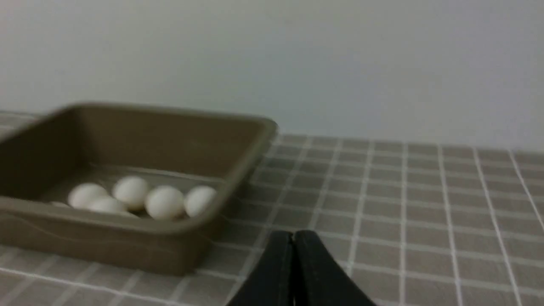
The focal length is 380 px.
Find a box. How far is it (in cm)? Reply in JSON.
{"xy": [99, 141], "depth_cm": 54.1}
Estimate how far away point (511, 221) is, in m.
0.41
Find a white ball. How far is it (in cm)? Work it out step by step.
Position in the image: (165, 207)
Opposite edges: (145, 202), (183, 202)
Size in the image = 183 - 145 = 38 px
Actual size ≈ 4.1 cm
Distance = focal length × actual size / size in the image = 380 × 4.1 / 38 = 41.0 cm
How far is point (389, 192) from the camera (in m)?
0.47
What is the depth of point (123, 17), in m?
0.59
